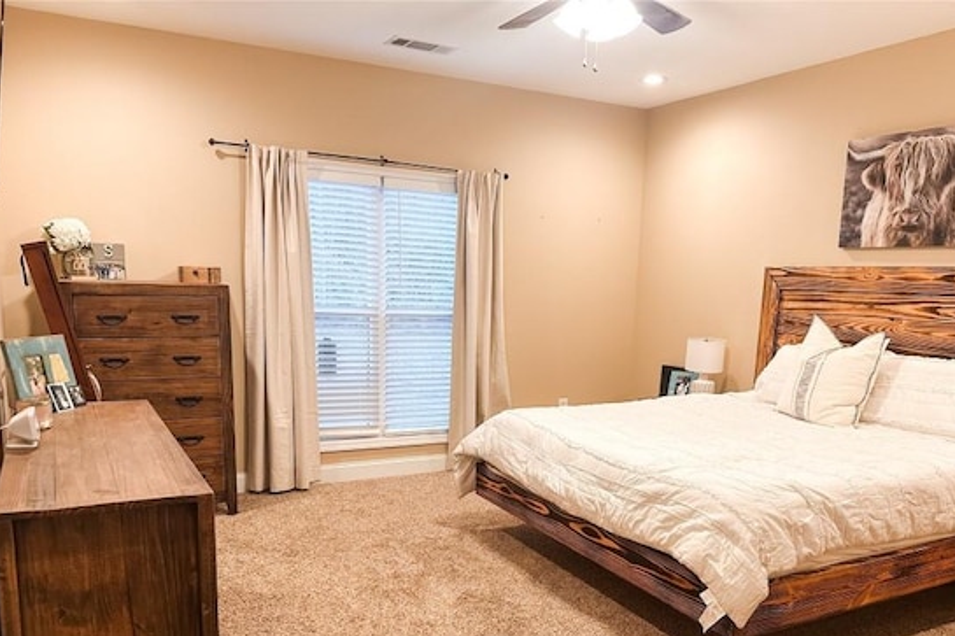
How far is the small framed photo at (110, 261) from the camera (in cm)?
409.8
